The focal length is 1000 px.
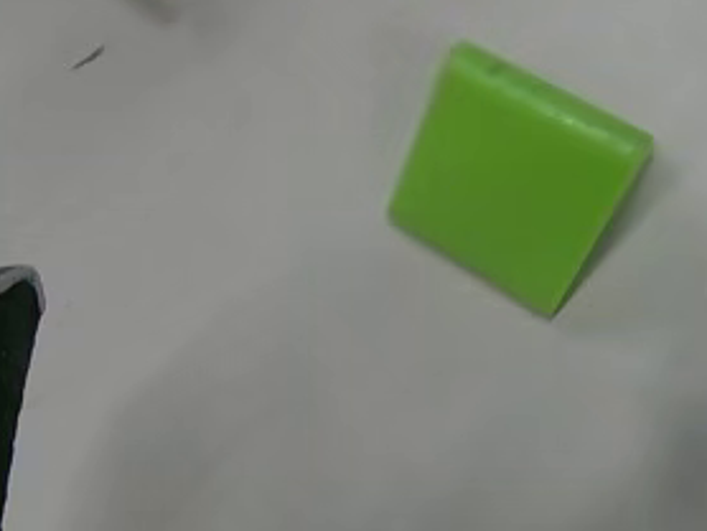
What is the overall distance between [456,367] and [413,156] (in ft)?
0.10

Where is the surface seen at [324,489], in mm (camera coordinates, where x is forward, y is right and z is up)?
(131, -4, -29)

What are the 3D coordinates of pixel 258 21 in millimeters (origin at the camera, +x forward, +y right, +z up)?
(156, -15, 39)

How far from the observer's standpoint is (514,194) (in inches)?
5.18

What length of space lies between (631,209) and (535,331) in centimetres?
2.2

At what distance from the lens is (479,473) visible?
0.13 metres

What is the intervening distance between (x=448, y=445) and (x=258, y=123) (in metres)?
0.06

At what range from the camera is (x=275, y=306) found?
14.0 cm

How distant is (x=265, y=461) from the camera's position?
5.20 inches

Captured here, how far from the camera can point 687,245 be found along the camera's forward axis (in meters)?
0.14

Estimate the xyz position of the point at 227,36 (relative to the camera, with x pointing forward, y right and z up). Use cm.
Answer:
(15.6, -2.0, 3.6)

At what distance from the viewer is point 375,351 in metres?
0.14

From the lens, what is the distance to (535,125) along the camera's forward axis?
0.13 meters

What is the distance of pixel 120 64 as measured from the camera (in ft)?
0.51

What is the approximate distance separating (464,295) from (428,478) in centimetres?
2.6

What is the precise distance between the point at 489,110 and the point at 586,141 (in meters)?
0.01

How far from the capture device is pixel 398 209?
141mm
